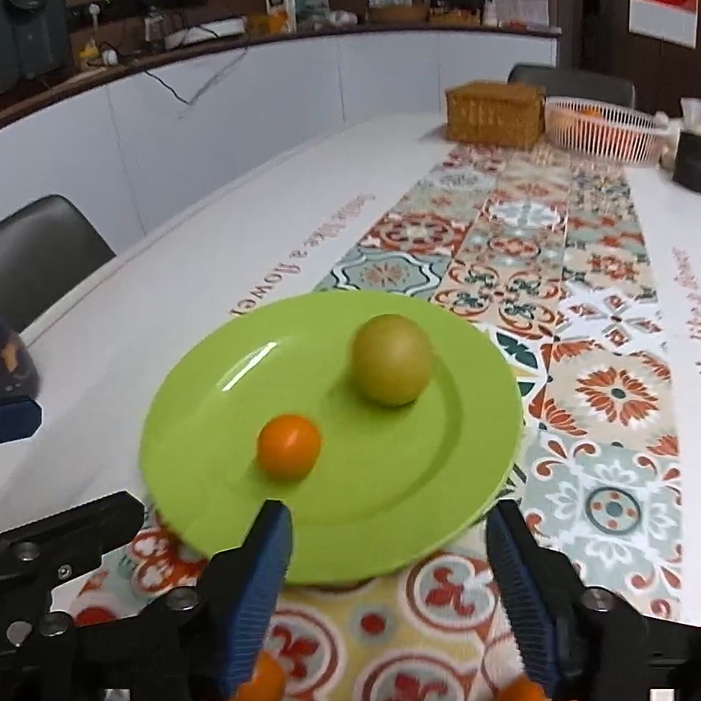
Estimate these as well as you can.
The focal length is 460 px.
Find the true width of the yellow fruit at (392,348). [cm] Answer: 4.3cm
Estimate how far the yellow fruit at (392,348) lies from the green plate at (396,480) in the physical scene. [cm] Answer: 6.8cm
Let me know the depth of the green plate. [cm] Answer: 23.2cm
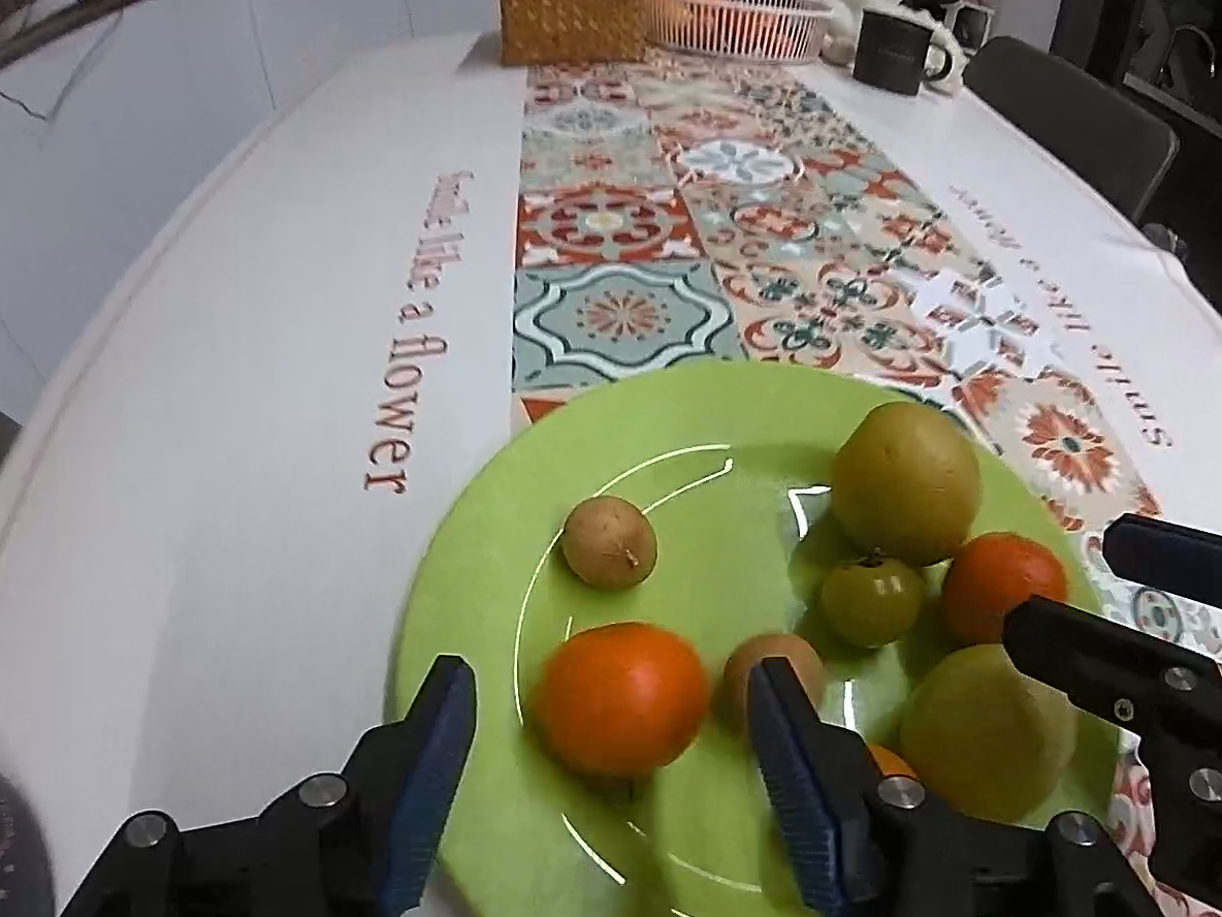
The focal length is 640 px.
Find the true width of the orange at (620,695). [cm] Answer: 4.1cm
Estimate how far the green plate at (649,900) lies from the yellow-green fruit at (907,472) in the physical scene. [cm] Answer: 13.1cm
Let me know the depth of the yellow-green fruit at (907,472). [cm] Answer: 16.3cm
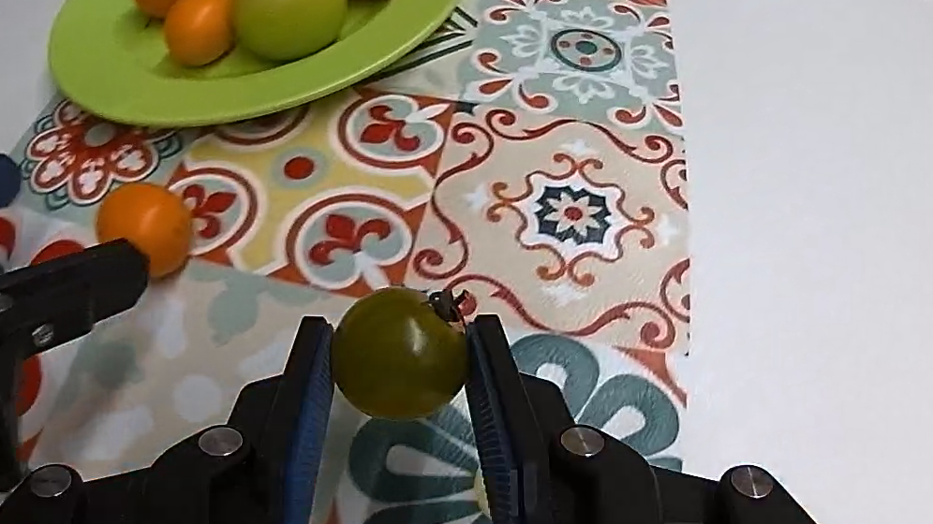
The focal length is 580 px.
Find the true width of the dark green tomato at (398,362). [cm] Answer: 2.6cm
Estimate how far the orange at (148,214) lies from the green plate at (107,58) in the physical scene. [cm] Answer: 12.0cm
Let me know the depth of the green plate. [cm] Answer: 24.6cm
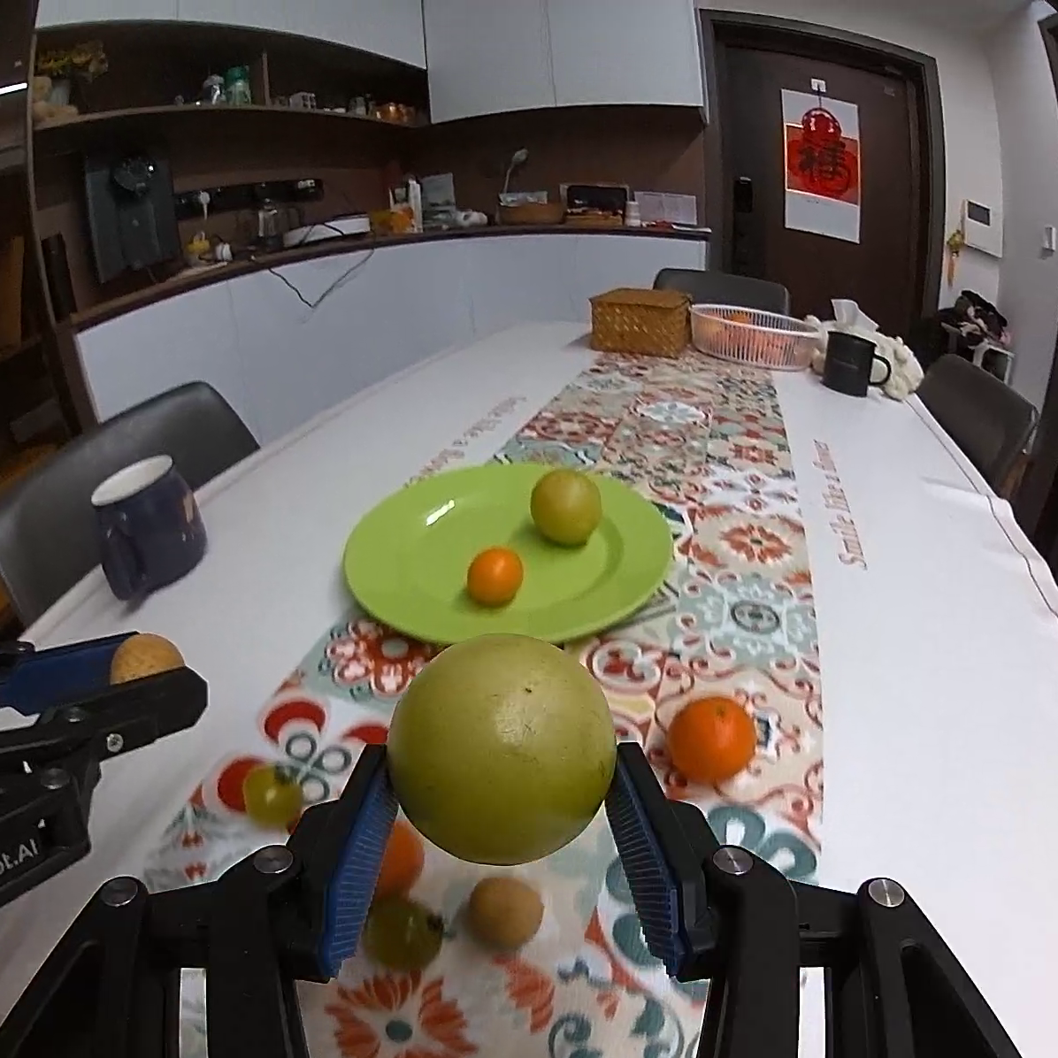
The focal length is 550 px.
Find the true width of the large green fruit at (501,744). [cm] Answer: 4.3cm
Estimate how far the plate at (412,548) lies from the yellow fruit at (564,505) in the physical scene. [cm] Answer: 11.1cm
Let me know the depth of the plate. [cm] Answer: 37.8cm
